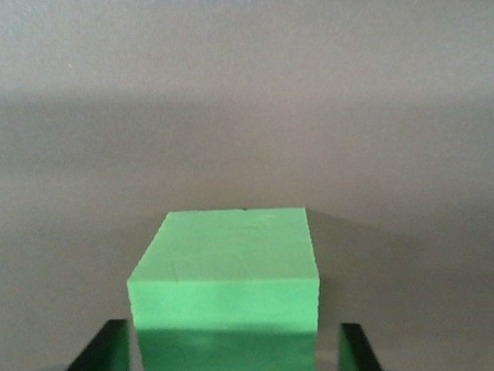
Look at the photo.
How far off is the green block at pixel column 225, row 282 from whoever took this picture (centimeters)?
12.3 centimetres
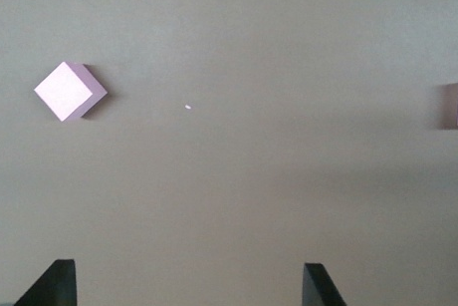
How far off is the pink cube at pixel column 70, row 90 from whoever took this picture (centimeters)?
53.5 centimetres
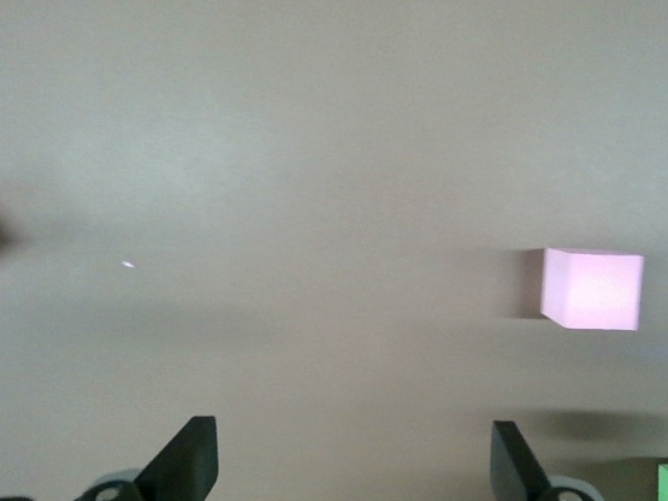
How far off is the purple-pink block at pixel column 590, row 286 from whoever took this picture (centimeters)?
38.1 centimetres
